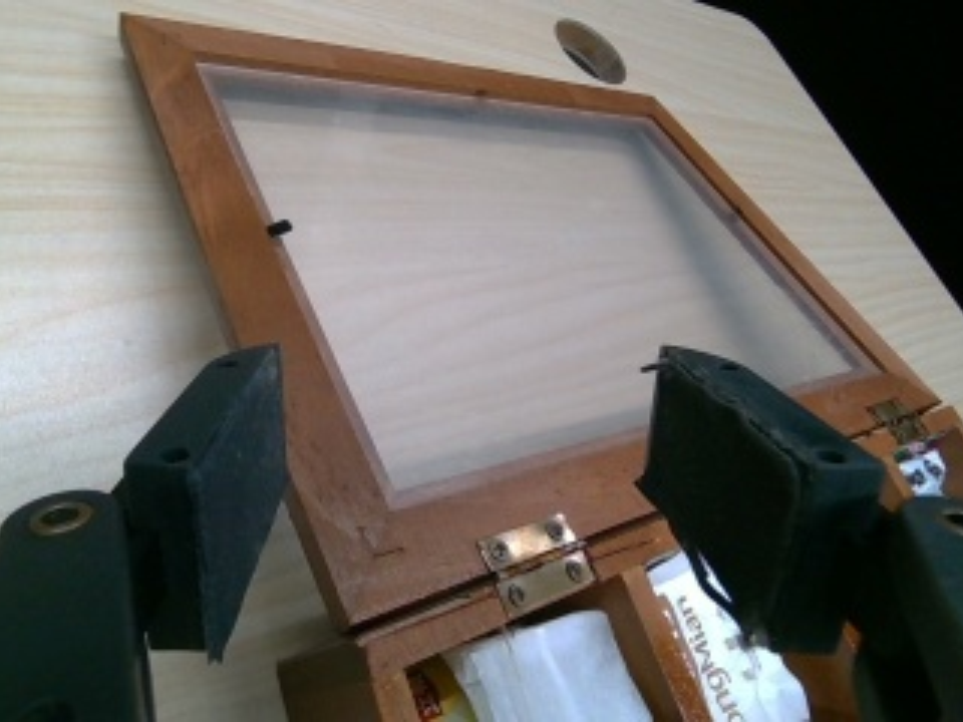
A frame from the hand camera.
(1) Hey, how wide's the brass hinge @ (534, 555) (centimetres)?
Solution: 1.5
